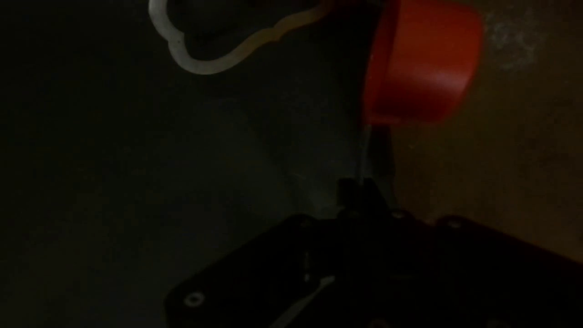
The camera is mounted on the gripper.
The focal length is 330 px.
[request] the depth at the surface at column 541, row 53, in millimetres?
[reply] About 277 mm.
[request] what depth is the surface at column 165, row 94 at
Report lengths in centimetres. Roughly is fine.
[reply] Somewhere near 71 cm.
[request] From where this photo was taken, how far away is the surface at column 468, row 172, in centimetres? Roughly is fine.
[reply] Around 42 cm.
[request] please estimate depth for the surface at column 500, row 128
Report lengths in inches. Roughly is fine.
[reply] 14 in.
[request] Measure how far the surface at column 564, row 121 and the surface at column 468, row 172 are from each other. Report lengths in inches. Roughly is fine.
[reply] That's roughly 5 in.
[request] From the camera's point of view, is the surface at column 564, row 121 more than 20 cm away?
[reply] Yes
